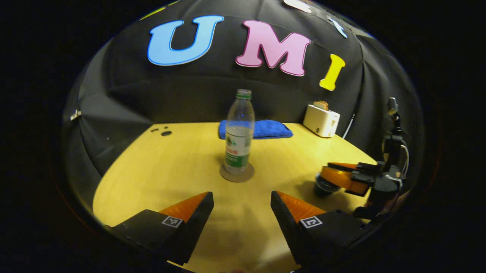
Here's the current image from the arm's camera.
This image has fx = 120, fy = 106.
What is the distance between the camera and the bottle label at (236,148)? 0.259 meters
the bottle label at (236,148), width 0.052 meters
